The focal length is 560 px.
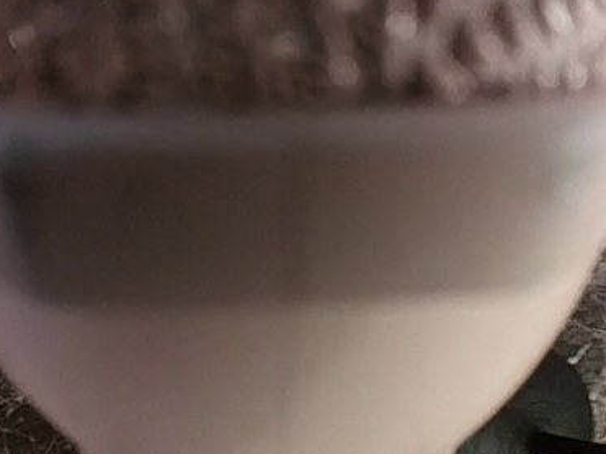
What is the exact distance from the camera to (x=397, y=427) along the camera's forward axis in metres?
0.059

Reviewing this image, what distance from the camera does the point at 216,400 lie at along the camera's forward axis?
5.5 centimetres

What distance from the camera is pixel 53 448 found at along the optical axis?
227mm

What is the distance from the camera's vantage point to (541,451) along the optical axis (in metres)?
0.276

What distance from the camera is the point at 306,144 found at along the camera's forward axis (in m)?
0.045

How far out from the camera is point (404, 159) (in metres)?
0.046

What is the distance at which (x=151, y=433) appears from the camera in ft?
0.190

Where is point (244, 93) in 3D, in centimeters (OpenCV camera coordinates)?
(-0.5, -1.1, 4.5)

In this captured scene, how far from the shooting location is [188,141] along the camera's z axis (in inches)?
1.72

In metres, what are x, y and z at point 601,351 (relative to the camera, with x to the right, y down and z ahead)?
(0.206, 0.088, 0.345)

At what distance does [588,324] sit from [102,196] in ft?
1.222

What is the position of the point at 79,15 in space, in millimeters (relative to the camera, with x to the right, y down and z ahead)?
(-19, -18, 42)

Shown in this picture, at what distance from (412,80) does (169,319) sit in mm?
30

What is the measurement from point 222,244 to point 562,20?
0.038 meters

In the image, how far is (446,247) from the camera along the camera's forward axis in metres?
0.050

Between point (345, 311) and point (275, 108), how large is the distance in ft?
0.063

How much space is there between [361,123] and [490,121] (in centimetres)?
1.2
